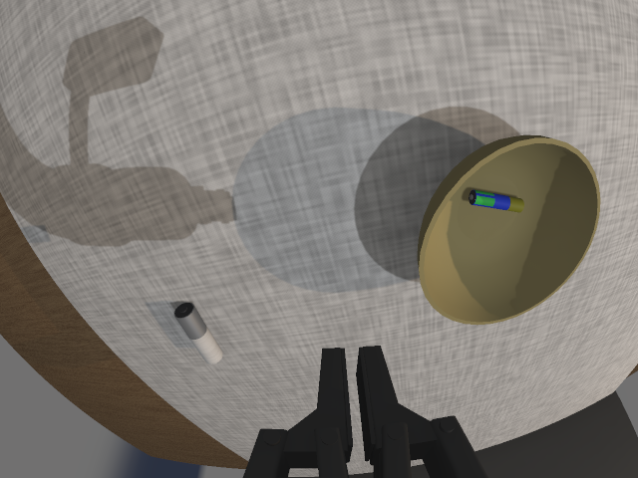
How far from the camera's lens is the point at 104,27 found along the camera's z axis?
12.9 centimetres

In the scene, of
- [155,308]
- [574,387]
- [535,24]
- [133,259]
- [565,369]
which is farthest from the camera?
[574,387]

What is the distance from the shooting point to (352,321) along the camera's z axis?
266mm

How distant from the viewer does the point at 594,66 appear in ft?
0.433

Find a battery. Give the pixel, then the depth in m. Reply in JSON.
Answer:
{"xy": [495, 201], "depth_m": 0.183}

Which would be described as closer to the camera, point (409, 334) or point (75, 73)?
point (75, 73)

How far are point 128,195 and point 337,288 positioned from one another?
0.180 meters

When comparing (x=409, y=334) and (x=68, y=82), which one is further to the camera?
(x=409, y=334)

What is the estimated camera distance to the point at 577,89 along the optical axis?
14.5 cm

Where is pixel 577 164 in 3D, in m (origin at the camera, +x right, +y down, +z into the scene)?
(0.157, -0.045, 0.135)

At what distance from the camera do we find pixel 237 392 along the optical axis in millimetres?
349

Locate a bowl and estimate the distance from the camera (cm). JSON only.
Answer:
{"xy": [504, 245], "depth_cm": 21.2}

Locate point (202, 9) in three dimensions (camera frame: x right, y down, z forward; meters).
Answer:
(-0.067, -0.132, 0.132)

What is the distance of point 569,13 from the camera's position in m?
0.115

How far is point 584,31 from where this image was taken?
12.0cm

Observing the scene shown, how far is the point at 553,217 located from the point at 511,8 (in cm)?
15.0

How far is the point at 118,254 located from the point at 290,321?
16.7cm

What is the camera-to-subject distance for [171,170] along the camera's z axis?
0.617 ft

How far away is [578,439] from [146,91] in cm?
102.9
